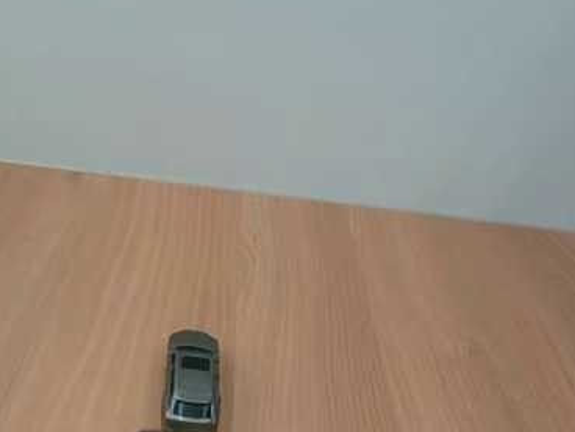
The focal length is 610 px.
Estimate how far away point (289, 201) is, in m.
0.483
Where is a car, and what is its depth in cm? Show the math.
Location: (192, 401)
Edges: (166, 383), (219, 383)
Span in the image = 219 - 166 = 53 px
True span ≈ 2.5 cm
Distance from the camera = focal length × true span / span in the image = 610 × 2.5 / 53 = 28.8 cm
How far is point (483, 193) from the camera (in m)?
0.487
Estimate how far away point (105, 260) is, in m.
0.384
